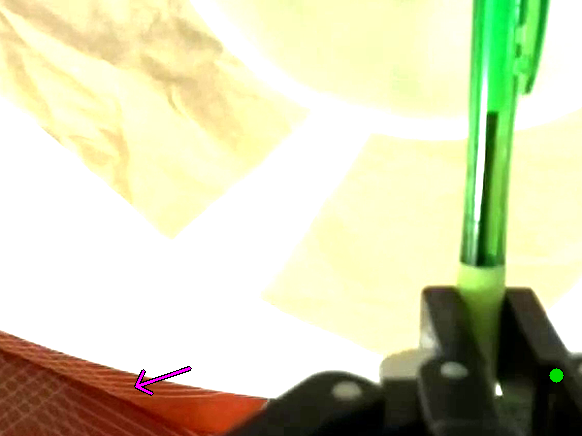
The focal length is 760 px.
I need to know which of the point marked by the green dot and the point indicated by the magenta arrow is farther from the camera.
The farther one is the point indicated by the magenta arrow.
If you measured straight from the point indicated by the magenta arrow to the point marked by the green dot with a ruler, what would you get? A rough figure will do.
88cm or so.
